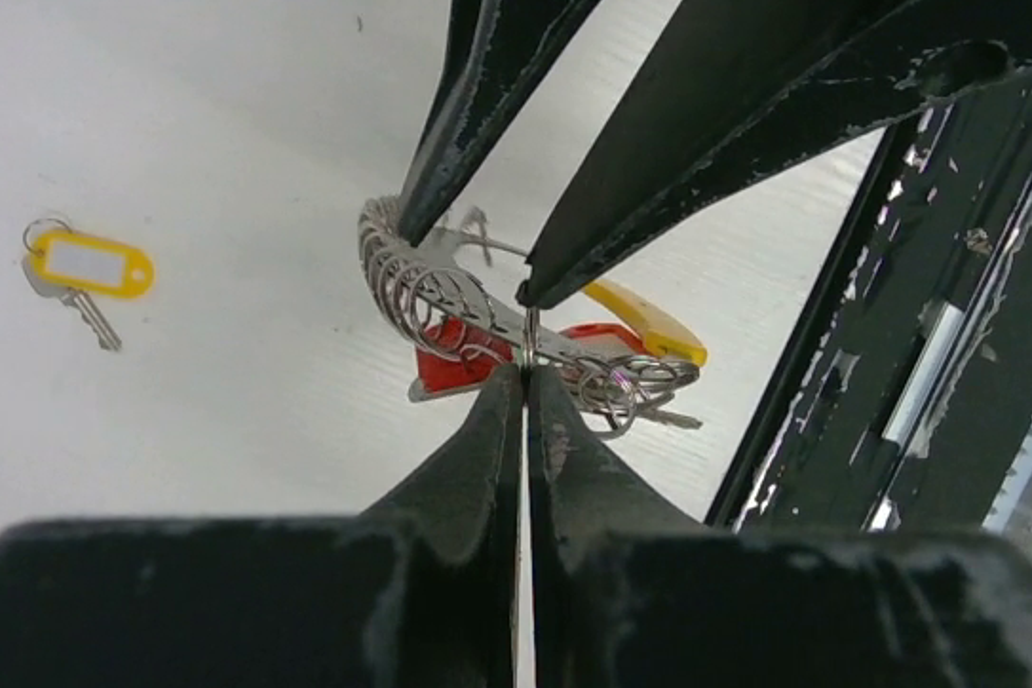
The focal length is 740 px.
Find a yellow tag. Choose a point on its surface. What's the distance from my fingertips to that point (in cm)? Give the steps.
Where the fingertips would meet: at (524, 374), depth ≈ 14.9 cm
Yellow tag: at (71, 259), depth ≈ 30.7 cm
Forward = object depth - fingertip depth = 30.7 - 14.9 = 15.8 cm
Right of the fingertips ≈ -19.2 cm
Down from the fingertips ≈ -2.7 cm
Straight-line distance = sqrt(forward^2 + right^2 + down^2) = sqrt(15.8^2 + (-19.2)^2 + (-2.7)^2) = 25.0 cm
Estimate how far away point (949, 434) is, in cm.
34.8
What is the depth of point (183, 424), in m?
0.323
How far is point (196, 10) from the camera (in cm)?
29.9
